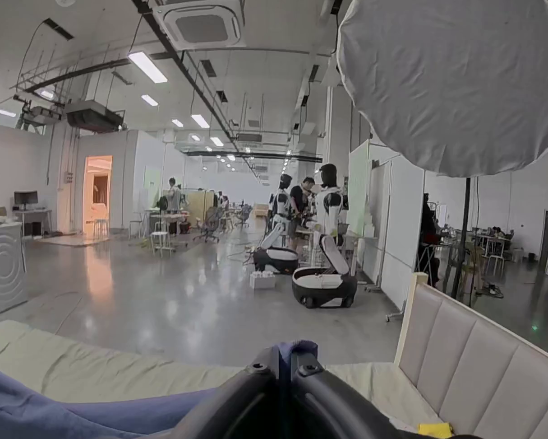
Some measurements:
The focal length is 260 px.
> depth from camera for the surface at (90, 391)
0.56 m.
> Let me know the depth of the surface at (115, 308).
2.29 m.
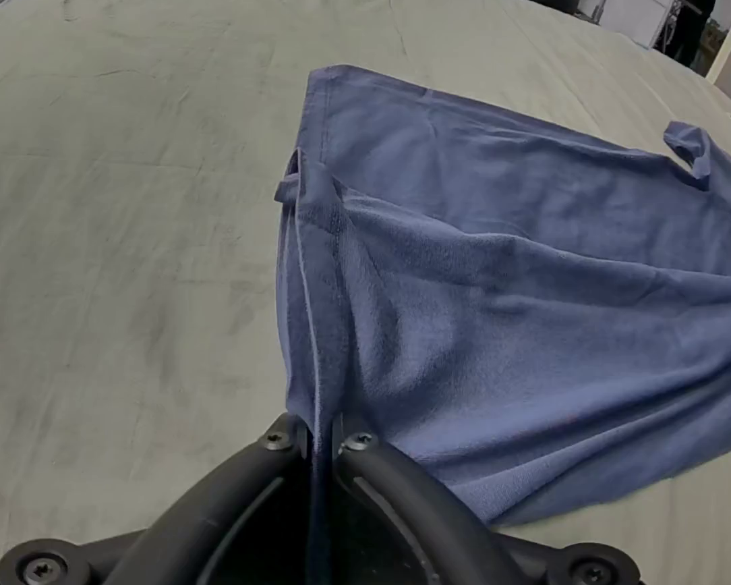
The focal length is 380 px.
> depth from camera for the surface at (38, 248)
0.17 m.
> Let me know the depth of the surface at (498, 42).
0.43 m.
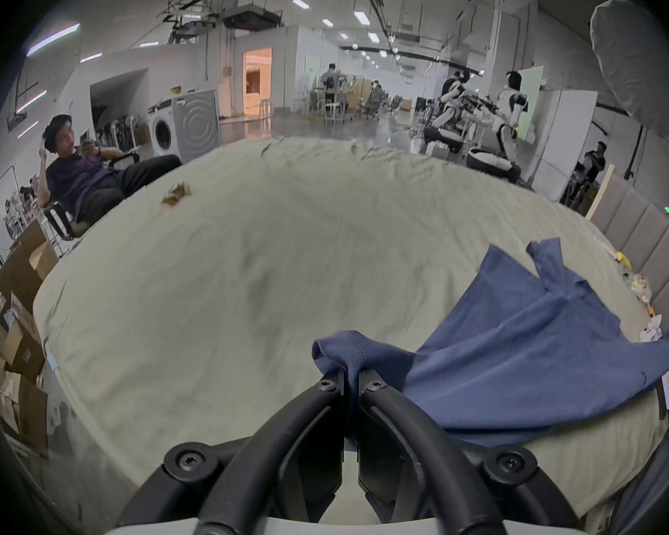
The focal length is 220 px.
> depth from camera for the surface at (495, 351)
0.20 m.
> Let me know the depth of the surface at (343, 304).
0.26 m.
